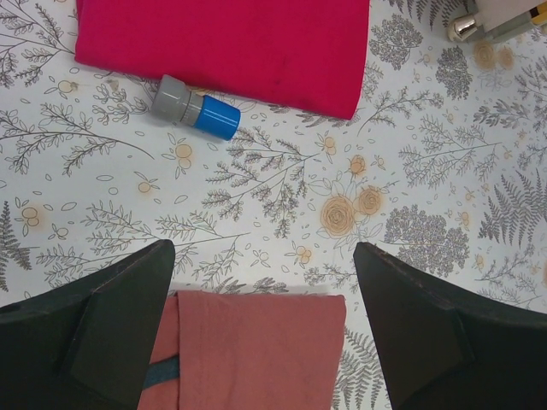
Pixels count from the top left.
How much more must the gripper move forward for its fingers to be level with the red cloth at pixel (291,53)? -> 8.0 in
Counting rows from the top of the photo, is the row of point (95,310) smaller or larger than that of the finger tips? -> larger
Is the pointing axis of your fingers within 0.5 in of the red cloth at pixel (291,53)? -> no
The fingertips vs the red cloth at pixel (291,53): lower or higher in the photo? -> lower
